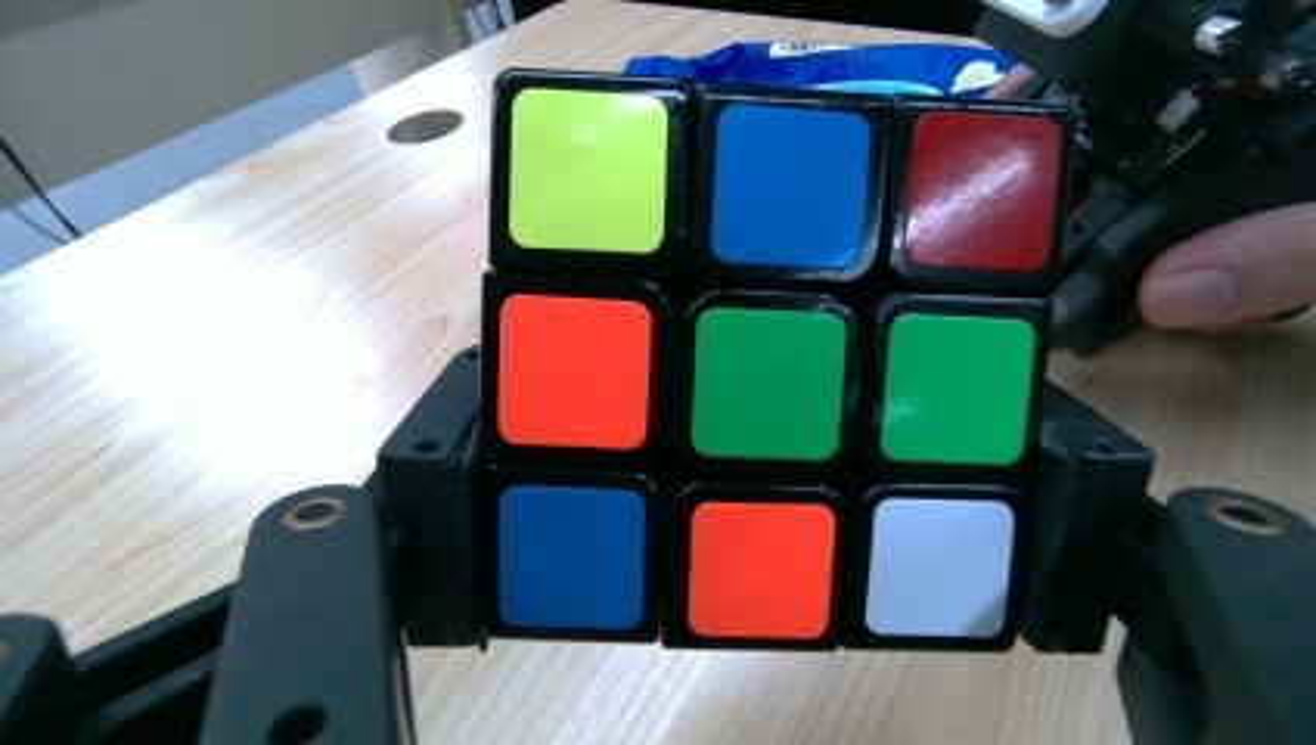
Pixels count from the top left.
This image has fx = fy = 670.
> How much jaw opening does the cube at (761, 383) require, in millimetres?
17 millimetres
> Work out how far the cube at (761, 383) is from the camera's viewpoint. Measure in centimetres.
7.6 centimetres
